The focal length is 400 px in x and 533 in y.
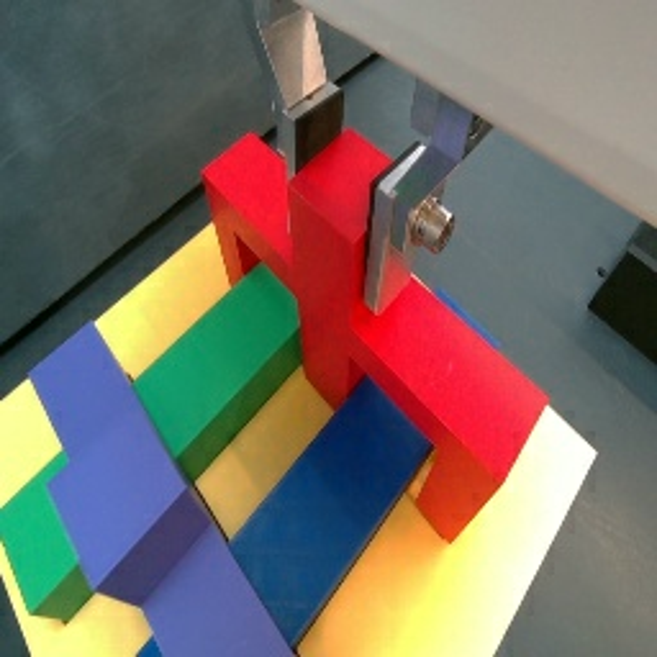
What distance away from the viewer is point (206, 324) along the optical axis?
0.20 m

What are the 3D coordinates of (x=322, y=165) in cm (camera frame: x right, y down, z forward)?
(0.0, -4.1, 13.3)

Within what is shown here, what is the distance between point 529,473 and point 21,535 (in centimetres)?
22.4

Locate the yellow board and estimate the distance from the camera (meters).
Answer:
(504,555), 0.179 meters

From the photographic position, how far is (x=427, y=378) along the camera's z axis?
136mm

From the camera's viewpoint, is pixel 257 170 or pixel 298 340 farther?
pixel 298 340

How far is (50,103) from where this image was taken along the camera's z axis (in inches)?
11.06

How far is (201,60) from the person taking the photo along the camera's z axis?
33.0cm

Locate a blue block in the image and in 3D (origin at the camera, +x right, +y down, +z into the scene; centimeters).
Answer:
(334, 504), at (0.6, 5.3, 16.3)

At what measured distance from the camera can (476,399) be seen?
5.20 inches

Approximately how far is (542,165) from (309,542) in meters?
0.34

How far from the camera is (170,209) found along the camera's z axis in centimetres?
34.1

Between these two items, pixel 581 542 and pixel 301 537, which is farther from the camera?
pixel 581 542

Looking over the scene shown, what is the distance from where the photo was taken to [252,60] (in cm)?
35.2

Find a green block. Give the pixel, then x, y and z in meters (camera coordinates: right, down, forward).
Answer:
[221, 373], at (-0.046, 0.015, 0.187)

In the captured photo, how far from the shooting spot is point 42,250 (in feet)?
0.94

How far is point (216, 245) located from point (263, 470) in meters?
0.11

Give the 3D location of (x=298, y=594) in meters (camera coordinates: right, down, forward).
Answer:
(-0.008, 0.074, 0.149)

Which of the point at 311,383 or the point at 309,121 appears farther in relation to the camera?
the point at 311,383

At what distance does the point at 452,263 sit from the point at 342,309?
7.93 inches
